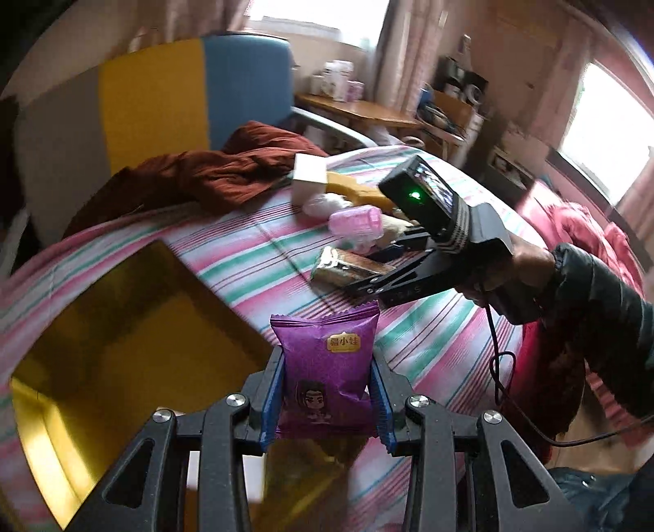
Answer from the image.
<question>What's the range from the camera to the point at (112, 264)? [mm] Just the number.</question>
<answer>261</answer>
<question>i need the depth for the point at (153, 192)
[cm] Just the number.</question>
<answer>31.4</answer>
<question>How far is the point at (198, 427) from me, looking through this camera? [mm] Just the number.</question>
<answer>64</answer>
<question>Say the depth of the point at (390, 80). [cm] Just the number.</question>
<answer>117.4</answer>
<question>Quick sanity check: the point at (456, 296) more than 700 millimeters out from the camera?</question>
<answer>No.</answer>
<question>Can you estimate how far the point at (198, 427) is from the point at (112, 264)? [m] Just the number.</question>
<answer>0.337</answer>
